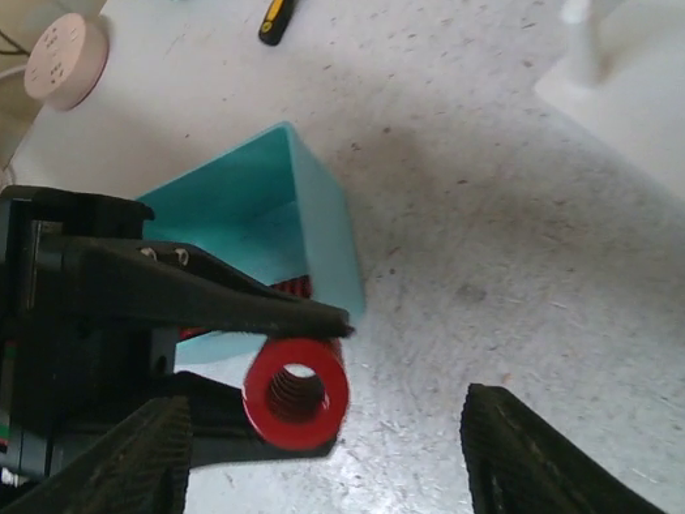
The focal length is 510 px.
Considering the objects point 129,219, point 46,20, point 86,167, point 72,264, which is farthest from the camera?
point 46,20

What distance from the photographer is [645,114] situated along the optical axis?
0.810 ft

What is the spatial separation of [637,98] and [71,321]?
0.27 meters

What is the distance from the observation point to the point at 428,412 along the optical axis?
26.9 centimetres

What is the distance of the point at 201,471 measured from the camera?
1.077 ft

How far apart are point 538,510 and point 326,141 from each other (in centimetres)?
30.5

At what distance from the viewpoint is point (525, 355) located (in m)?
0.26

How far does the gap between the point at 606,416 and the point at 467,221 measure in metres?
0.12

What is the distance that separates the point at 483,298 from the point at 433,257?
1.42 inches

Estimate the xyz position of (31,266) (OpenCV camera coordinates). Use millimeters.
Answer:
(-93, 3, 146)

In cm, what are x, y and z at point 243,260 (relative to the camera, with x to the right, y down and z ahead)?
(-6.9, 0.2, 35.0)

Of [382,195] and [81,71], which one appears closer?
[382,195]

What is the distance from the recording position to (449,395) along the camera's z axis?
26.7 cm

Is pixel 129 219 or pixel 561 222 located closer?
pixel 129 219

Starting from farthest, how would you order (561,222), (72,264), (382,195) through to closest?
(382,195) → (561,222) → (72,264)

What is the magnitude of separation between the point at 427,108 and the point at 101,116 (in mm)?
343

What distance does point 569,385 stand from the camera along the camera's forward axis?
0.25 metres

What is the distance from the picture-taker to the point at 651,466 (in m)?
0.22

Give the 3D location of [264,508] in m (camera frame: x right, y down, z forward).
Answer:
(-0.046, 0.147, 0.297)

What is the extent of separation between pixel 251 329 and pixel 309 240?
0.11 m

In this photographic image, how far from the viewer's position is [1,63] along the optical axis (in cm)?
56.9

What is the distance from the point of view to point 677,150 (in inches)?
9.34

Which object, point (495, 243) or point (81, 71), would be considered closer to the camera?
point (495, 243)
